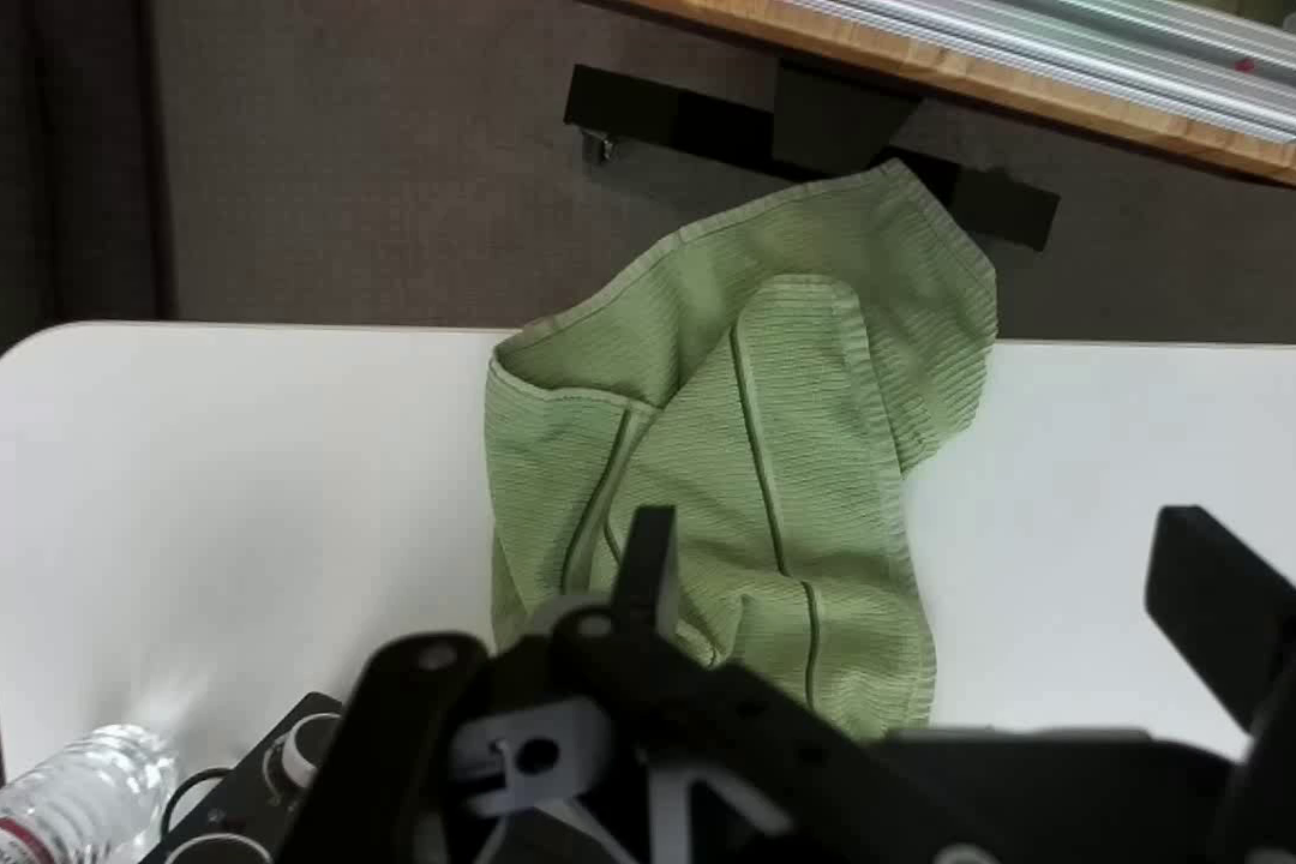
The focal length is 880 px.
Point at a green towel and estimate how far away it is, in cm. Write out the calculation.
Location: (748, 385)
Edge pixels: (488, 381), (924, 457)
Size in pixels = sqrt((924 - 488)^2 + (457 - 381)^2) = 443 px
Real size: about 23.0 cm
Distance = focal length * real size / size in pixels = 880 * 23.0 / 443 = 45.7 cm
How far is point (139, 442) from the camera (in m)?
0.509
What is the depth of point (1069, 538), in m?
0.496
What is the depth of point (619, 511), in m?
0.467
